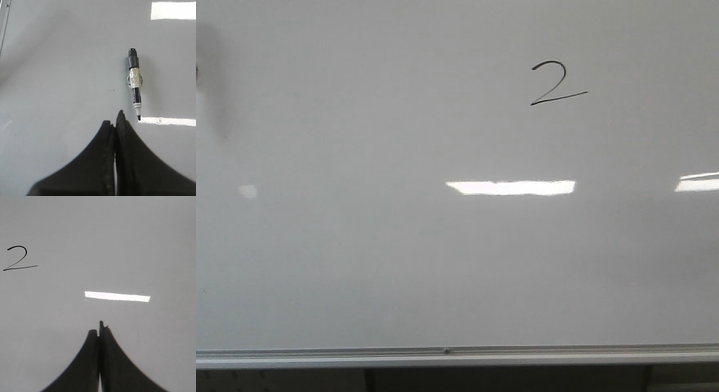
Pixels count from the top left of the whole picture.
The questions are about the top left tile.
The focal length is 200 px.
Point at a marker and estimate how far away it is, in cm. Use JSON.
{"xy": [134, 83], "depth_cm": 36.3}
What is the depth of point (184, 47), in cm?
40.3
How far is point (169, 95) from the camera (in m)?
0.381
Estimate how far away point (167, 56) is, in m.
0.400
